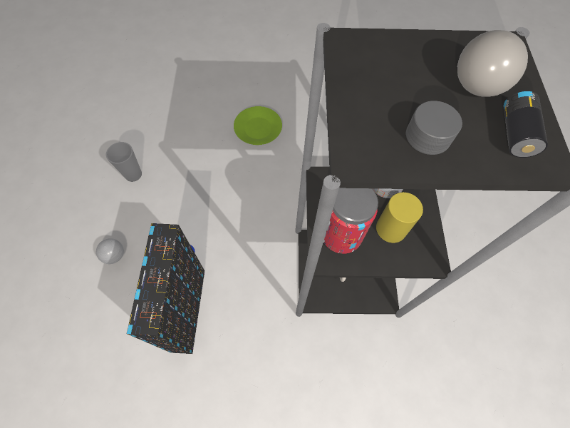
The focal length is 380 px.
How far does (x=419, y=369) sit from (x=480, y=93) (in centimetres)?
71.7

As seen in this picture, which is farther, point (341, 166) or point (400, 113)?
point (400, 113)

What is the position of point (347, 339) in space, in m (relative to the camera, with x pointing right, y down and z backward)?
(0.154, 0.310, -0.936)

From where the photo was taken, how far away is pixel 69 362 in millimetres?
902

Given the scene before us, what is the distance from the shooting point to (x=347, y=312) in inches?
37.57

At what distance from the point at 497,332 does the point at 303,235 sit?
547 millimetres

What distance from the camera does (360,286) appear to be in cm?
98.4

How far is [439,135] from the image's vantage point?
1.220 feet

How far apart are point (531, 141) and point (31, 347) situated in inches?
42.72

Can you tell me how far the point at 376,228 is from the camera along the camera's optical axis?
2.312 feet

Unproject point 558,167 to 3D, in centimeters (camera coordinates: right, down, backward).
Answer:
(28.4, -4.8, -39.3)

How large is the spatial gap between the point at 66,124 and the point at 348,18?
1077mm

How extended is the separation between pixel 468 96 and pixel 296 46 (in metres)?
1.07

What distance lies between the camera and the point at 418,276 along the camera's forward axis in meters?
0.67

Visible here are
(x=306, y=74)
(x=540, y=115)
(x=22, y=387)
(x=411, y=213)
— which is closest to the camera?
(x=540, y=115)

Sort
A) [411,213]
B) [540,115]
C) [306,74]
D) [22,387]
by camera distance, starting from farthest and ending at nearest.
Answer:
[306,74] → [22,387] → [411,213] → [540,115]

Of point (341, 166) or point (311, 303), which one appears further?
point (311, 303)

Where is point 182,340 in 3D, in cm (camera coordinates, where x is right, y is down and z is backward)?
(-22.0, 27.2, -81.6)

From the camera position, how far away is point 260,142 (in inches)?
46.26

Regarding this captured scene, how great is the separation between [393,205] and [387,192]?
5.2cm

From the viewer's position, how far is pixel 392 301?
969 millimetres

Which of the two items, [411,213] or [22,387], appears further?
[22,387]

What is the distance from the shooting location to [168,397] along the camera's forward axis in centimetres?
87.3
